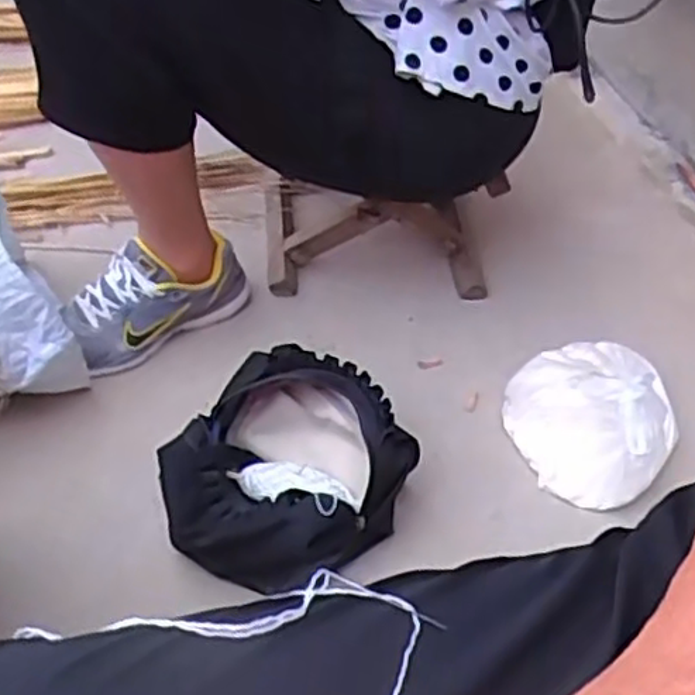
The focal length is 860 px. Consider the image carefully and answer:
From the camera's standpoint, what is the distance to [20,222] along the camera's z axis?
112.7 cm

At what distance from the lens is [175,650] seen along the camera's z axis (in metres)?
0.262

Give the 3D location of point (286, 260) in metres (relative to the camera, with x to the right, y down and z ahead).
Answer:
(-0.077, -0.111, 1.089)

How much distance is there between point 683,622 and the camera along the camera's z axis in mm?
215

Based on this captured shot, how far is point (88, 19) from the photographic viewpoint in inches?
27.17

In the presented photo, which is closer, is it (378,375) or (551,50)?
(551,50)

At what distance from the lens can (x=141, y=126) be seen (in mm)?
776

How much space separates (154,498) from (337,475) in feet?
0.598

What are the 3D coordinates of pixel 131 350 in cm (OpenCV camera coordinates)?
(-23.7, 0.3, 95.4)

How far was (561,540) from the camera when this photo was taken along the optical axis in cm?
86.4

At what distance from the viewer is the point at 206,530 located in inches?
30.28

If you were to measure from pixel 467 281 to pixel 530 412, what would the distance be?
0.252m

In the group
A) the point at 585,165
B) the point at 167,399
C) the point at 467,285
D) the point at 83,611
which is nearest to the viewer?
the point at 83,611

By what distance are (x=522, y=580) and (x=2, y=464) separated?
0.663 m

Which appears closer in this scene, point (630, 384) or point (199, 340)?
point (630, 384)

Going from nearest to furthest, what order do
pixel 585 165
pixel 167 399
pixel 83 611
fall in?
1. pixel 83 611
2. pixel 167 399
3. pixel 585 165

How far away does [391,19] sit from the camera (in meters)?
0.805

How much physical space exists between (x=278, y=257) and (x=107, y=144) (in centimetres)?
34.1

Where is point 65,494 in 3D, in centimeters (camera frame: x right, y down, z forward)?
(-27.3, 14.2, 84.8)

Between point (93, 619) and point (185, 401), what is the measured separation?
0.240 meters

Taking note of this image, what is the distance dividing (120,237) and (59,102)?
40.9 cm

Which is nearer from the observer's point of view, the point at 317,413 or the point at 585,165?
the point at 317,413

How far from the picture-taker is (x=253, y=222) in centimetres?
118.0
